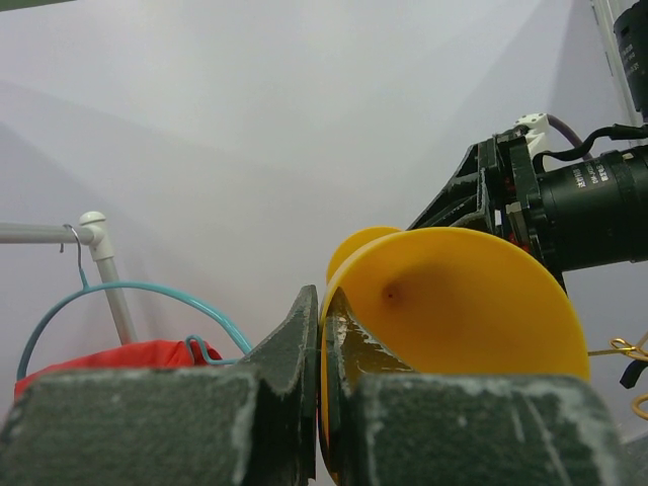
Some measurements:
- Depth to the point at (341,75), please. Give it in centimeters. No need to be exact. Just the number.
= 68
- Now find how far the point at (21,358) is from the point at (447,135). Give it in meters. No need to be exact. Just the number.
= 0.73
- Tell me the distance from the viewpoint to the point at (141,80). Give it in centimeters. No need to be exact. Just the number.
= 63
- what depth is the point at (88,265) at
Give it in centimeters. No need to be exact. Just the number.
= 56
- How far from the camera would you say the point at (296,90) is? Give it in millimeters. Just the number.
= 664
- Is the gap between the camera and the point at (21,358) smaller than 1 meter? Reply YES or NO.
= YES
